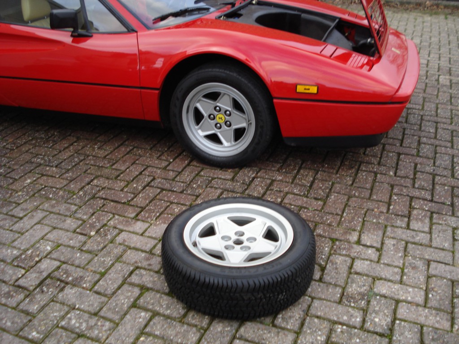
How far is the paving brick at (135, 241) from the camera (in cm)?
304.5
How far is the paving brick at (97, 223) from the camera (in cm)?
323.2
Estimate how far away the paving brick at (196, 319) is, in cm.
244.1
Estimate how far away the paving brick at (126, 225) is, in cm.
321.3
